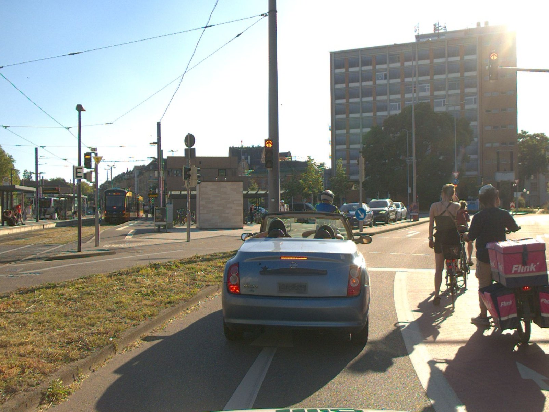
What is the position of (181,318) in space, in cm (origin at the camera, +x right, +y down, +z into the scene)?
(-125, 144, 746)

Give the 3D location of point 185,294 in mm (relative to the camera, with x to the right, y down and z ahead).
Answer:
(-1391, 1316, 8669)

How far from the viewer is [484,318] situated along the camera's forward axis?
6612 millimetres

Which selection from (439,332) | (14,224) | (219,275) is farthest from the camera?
(14,224)

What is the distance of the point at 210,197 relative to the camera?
113 ft

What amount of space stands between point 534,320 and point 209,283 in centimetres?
548

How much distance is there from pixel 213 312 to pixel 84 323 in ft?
6.27

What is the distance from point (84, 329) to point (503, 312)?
467cm

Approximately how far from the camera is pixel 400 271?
12.6 meters

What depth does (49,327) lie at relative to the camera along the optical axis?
650 centimetres

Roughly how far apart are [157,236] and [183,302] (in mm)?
19624

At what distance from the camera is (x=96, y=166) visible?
2156cm

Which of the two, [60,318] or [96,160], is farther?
[96,160]

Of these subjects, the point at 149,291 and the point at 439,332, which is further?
the point at 149,291

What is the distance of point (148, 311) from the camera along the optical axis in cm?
709

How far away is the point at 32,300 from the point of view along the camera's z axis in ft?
26.6

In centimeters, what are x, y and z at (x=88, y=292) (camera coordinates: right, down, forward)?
(-282, 125, 850)

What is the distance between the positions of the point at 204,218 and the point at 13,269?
1986 centimetres

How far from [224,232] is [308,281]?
23.7 meters

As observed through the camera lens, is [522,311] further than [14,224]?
No

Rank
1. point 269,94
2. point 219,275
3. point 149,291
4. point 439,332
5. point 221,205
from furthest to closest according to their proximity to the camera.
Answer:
1. point 221,205
2. point 269,94
3. point 219,275
4. point 149,291
5. point 439,332

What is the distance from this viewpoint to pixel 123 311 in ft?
23.7

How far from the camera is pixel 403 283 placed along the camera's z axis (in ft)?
35.1
